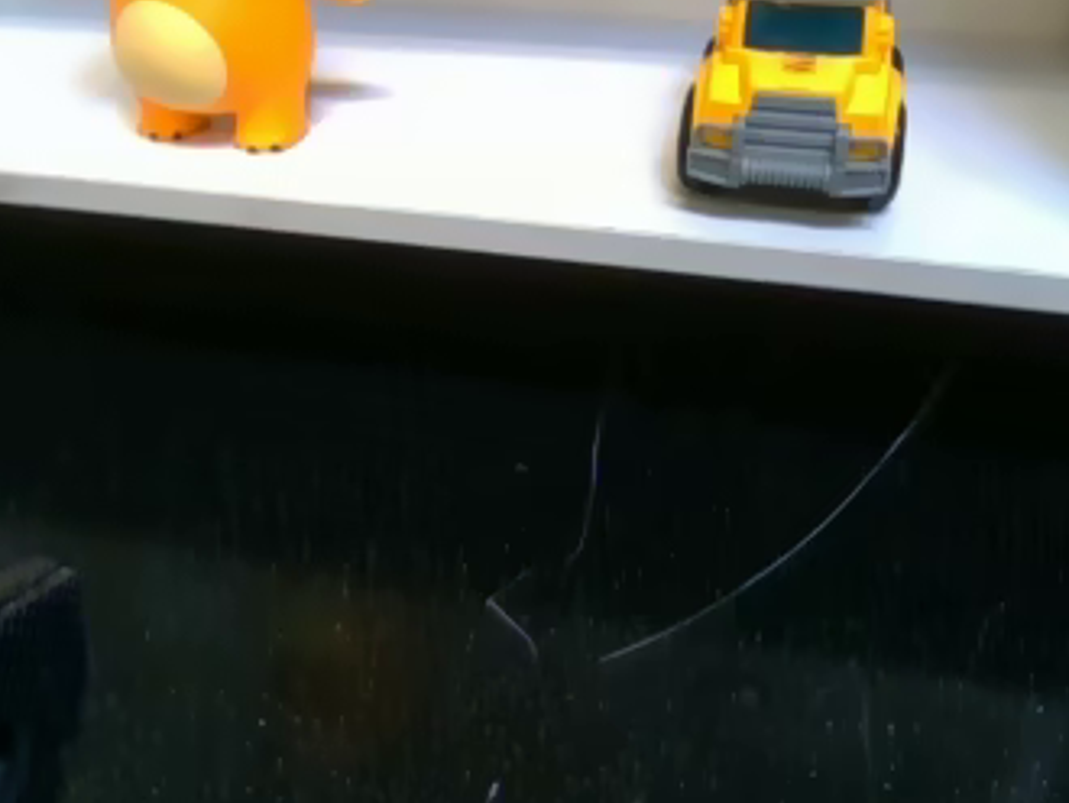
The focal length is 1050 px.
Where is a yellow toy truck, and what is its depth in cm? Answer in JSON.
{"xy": [798, 118], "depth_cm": 28.0}
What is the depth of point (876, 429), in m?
0.366
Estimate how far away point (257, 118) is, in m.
0.347
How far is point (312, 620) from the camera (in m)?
0.300
